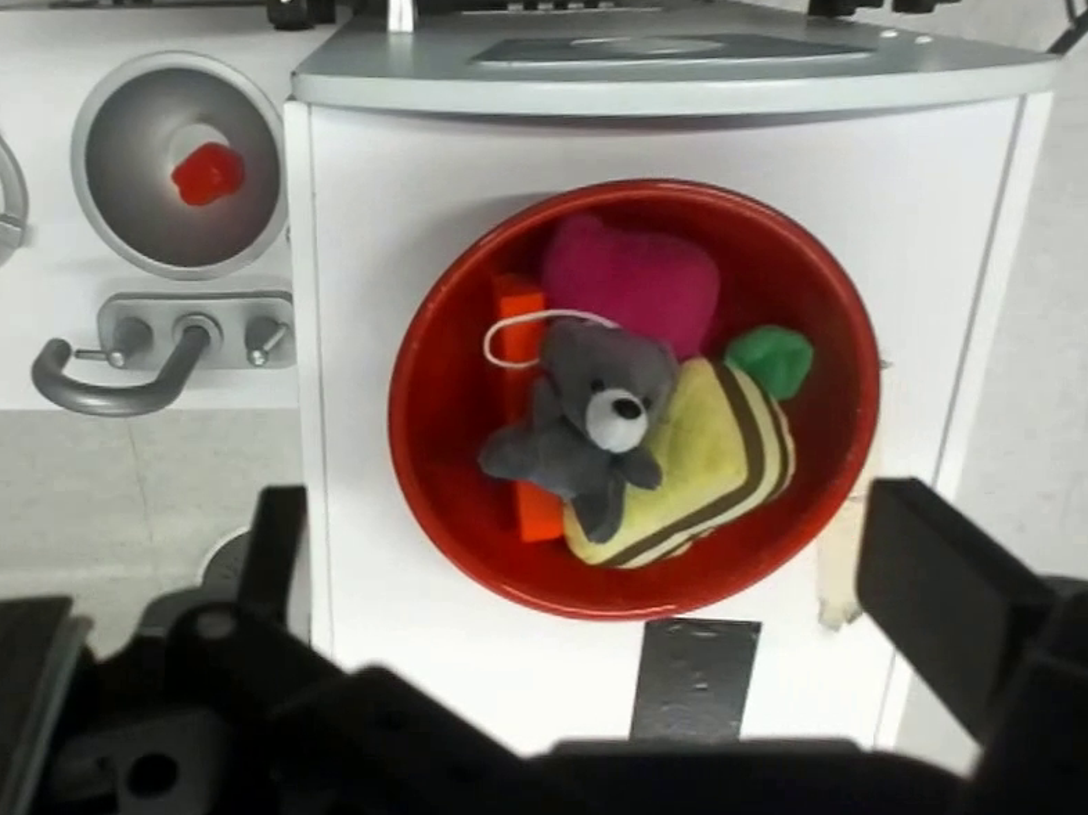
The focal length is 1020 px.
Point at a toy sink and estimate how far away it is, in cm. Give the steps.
Location: (123, 165)
Endpoints: (170, 51), (185, 279)
Size in pixels = sqrt((185 - 170)**2 + (279 - 51)**2) = 228 px
Actual size ~ 15.9 cm
Distance from the camera = focal length * actual size / size in pixels = 1020 * 15.9 / 228 = 71.1 cm
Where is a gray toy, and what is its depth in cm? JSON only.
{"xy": [583, 421], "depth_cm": 31.0}
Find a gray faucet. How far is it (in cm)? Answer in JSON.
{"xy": [116, 396], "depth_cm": 63.7}
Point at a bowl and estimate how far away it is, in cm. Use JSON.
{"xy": [442, 415], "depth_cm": 35.6}
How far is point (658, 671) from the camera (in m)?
0.43
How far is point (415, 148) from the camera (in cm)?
35.2
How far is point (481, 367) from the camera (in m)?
0.36
